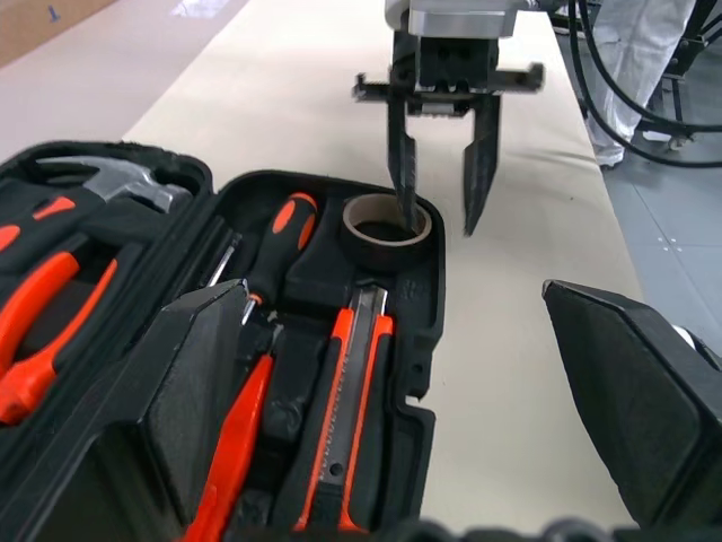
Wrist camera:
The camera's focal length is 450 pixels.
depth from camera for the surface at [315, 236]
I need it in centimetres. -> about 25.1 cm
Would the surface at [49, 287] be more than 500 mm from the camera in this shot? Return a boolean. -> false
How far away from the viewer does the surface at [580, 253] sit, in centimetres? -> about 28.4 cm
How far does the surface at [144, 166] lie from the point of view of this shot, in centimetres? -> about 28.9 cm
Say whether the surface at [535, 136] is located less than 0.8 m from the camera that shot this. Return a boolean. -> true
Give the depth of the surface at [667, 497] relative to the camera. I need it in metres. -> about 0.064 m
